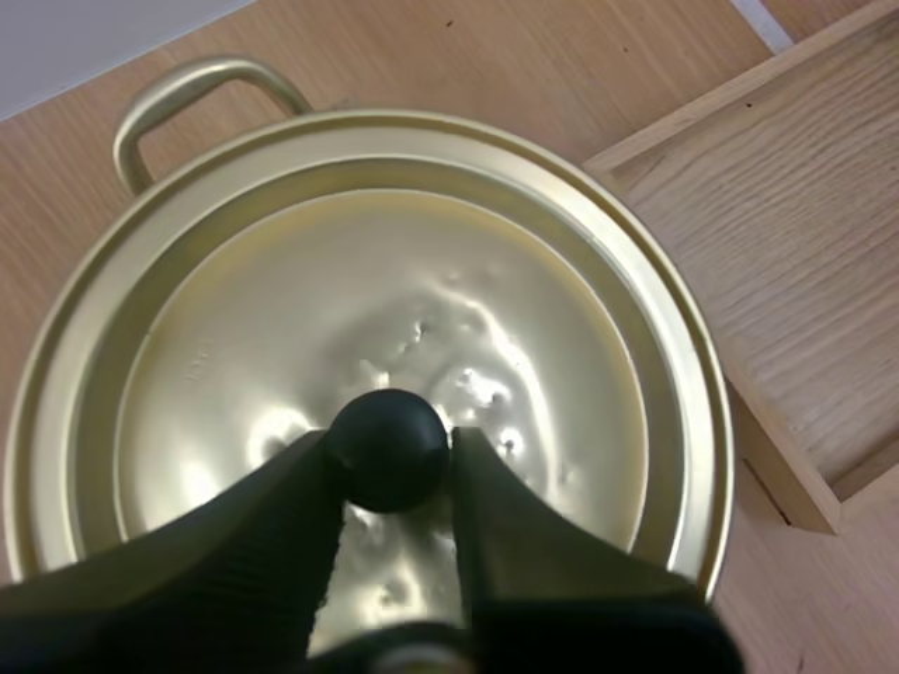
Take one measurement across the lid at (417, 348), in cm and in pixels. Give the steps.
True span ≈ 16.6 cm
Opposite edges: (40, 340), (714, 355)
Span in the image = √((714 - 40)² + (355 - 340)²) = 674 px
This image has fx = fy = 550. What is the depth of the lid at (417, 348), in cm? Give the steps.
Distance from the camera = focal length × true span / span in the image = 550 × 16.6 / 674 = 13.5 cm
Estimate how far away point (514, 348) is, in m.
0.14
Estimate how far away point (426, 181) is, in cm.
14.5
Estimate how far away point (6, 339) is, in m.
0.21
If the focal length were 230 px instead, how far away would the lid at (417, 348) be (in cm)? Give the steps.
Distance from the camera = focal length × true span / span in the image = 230 × 16.6 / 674 = 5.7 cm
